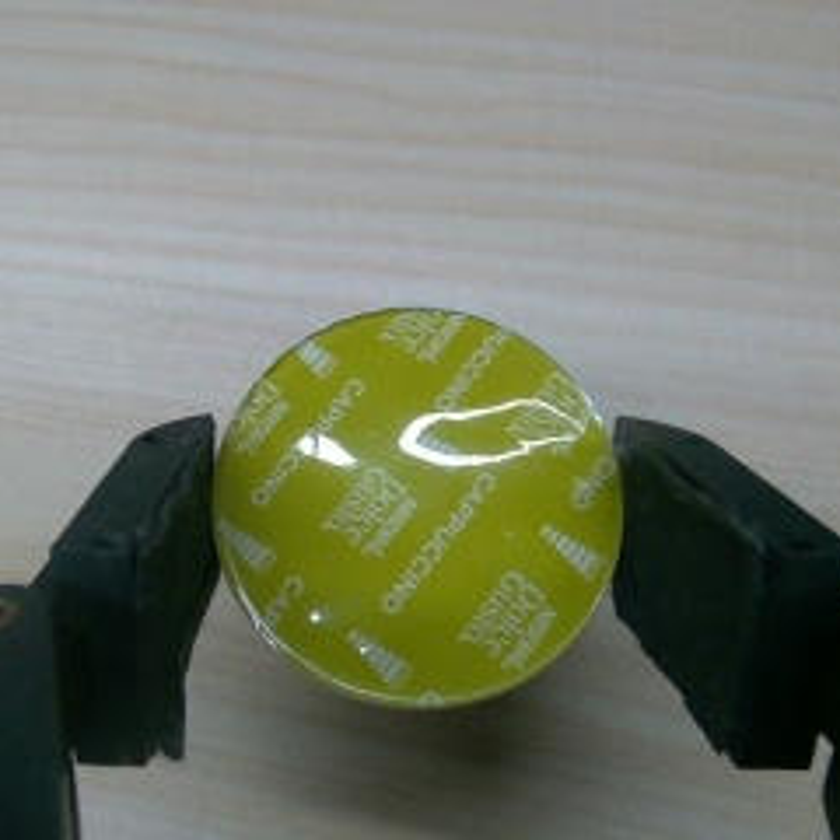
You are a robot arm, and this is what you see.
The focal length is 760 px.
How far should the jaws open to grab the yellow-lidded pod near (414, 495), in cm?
About 4.6cm
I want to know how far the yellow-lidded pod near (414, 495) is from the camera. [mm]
About 82mm
